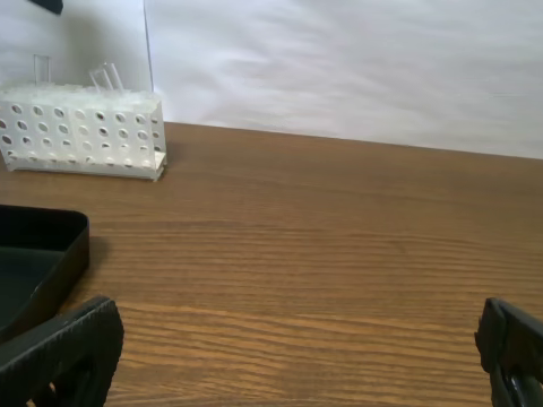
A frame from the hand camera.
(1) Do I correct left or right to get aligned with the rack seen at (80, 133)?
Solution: left
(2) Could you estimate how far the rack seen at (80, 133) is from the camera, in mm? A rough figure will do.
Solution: 427 mm
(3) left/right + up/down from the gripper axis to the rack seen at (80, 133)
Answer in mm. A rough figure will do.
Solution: left 258 mm / down 54 mm
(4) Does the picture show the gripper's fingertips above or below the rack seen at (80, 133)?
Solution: below
